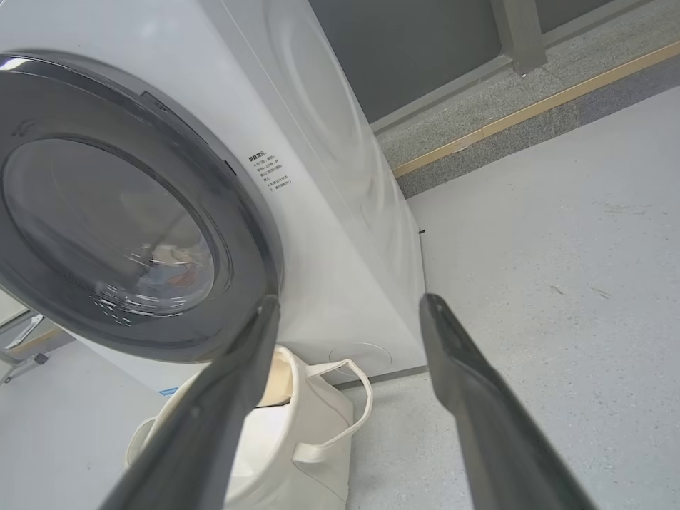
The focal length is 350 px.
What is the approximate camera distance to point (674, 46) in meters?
0.796

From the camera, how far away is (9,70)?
0.328m

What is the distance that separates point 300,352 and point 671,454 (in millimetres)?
530

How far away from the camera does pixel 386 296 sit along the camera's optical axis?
0.526 metres

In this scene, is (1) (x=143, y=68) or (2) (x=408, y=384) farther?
(2) (x=408, y=384)

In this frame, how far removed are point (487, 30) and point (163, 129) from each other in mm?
1144

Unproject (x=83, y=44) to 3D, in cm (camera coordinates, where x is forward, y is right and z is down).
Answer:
(34.4, -25.5, -21.0)

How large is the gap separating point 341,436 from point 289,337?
20.2cm

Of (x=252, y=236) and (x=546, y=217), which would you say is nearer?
(x=252, y=236)

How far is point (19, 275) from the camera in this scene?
551 millimetres

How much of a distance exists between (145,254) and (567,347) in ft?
2.397

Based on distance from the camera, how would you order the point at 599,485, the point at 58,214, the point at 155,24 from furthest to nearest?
the point at 58,214, the point at 599,485, the point at 155,24

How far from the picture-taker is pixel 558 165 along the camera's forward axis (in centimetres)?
87.7

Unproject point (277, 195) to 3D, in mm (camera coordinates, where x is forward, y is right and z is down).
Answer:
(430, -76, -72)

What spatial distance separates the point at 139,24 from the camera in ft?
1.075

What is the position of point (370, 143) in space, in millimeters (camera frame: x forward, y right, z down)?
(733, 63, -233)

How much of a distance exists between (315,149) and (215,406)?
0.412 meters

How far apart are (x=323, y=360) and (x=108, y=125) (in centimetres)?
47.8

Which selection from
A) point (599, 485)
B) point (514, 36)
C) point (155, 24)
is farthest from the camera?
point (514, 36)

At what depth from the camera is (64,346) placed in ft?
5.907

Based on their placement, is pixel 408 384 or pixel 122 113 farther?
pixel 408 384

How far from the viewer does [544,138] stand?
974 mm

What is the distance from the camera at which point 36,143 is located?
0.440m
